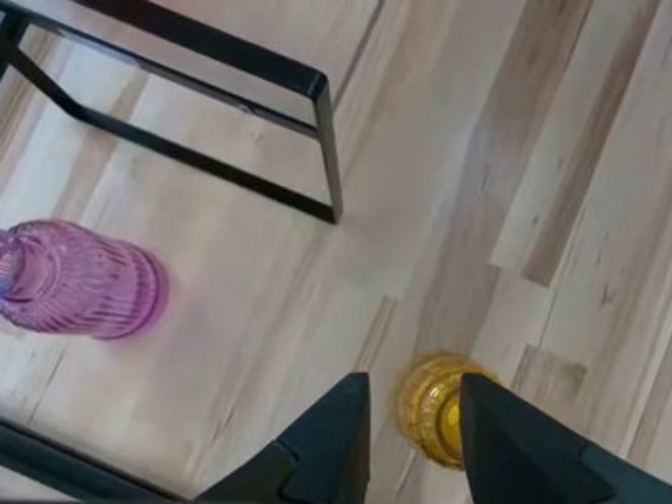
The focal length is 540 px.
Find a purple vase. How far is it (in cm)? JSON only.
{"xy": [72, 281], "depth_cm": 27.1}
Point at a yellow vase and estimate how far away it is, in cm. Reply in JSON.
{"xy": [429, 383], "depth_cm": 27.3}
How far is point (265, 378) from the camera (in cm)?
35.7
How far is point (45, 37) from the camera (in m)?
0.377
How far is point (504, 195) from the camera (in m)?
0.368
